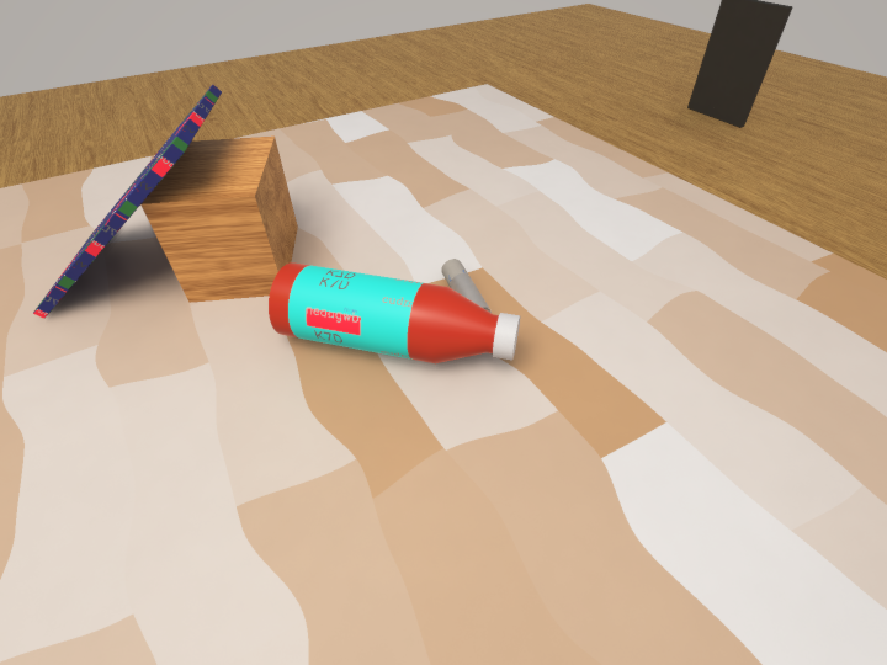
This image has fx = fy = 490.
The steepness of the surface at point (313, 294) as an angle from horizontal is 34 degrees.
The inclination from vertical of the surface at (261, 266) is 0 degrees.
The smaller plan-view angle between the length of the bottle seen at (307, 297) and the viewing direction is 74 degrees.
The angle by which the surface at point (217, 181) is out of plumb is 90 degrees.
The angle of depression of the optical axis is 44 degrees.
